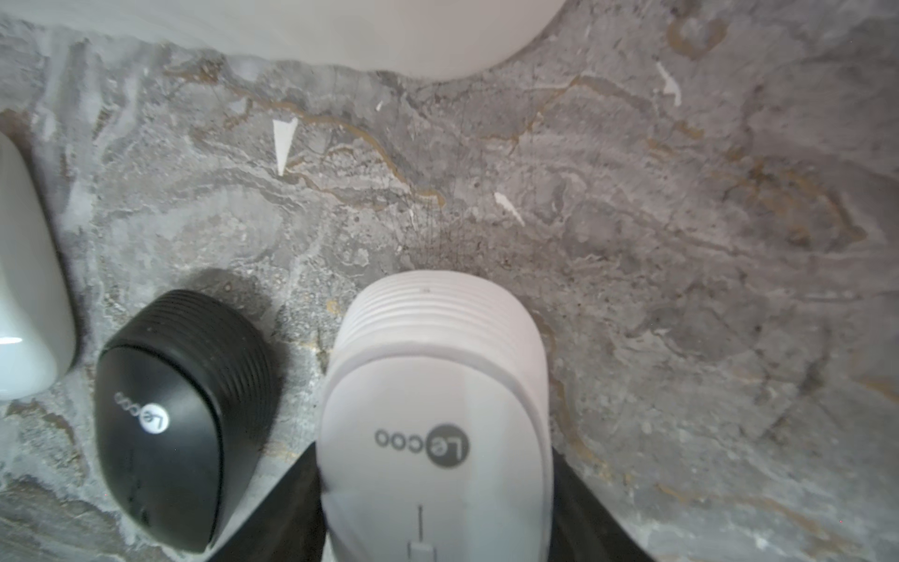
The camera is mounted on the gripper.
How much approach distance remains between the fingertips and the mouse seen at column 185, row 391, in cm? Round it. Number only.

1

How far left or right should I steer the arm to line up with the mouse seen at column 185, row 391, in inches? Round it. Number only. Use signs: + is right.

-3

